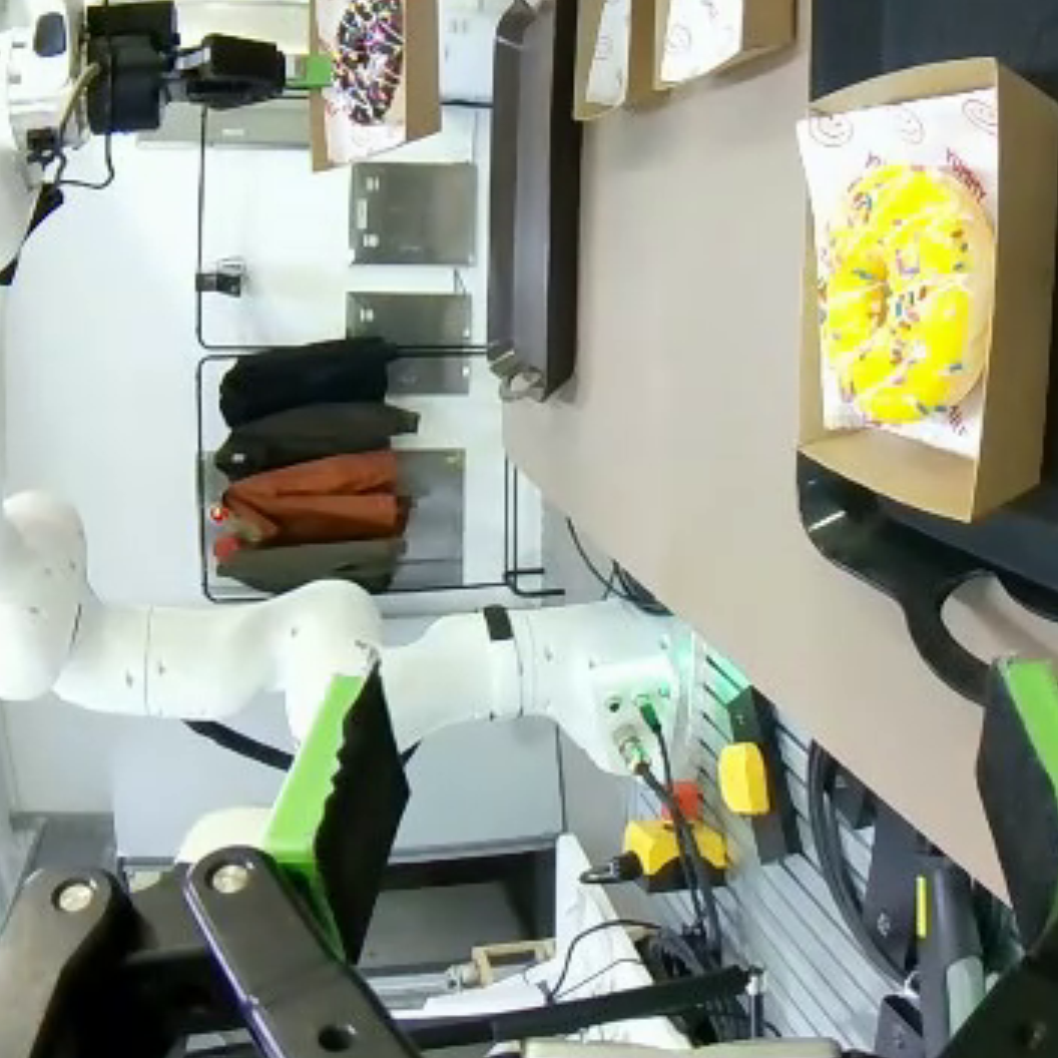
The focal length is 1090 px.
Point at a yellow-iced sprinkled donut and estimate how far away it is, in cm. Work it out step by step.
Pixel: (912, 241)
Opposite edges: (907, 166), (907, 422)
Size in pixels = 422 − 166 = 256 px
True size ≈ 8.8 cm
Depth = focal length × true size ÷ size in pixels = 1090 × 8.8 ÷ 256 = 37.5 cm
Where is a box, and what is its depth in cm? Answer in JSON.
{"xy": [951, 485], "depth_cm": 35.3}
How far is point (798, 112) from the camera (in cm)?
52.7
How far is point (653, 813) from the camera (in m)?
1.038
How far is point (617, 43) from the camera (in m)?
0.787
